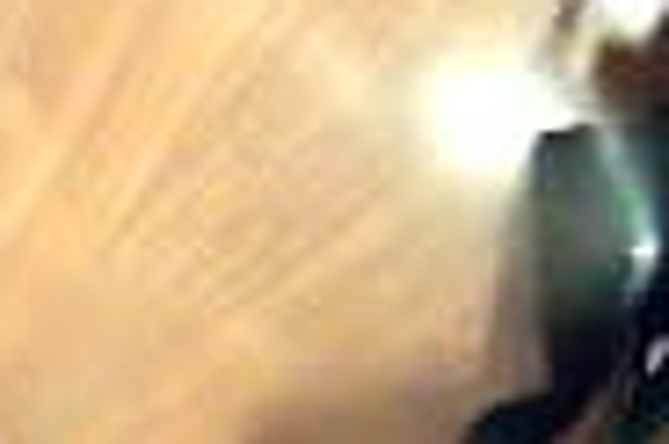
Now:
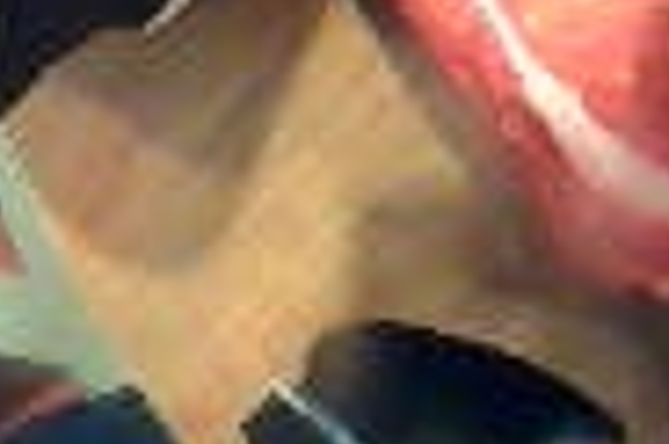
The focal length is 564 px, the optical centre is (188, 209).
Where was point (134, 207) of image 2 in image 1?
out of view
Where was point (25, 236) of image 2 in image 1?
out of view
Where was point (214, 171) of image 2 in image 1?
out of view
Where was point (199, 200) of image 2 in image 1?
out of view
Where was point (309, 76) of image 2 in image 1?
out of view
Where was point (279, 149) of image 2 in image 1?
out of view
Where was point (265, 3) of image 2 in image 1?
out of view
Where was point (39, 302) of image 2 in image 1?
out of view
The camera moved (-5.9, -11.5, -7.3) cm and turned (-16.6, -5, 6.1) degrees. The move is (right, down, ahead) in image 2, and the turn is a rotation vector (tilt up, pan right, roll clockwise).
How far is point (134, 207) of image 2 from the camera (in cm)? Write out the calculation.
Same point in image 1: out of view, so can't triangulate
Depth ≈ 21.4 cm
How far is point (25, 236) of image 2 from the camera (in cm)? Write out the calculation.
Same point in image 1: out of view, so can't triangulate
Depth ≈ 153.9 cm
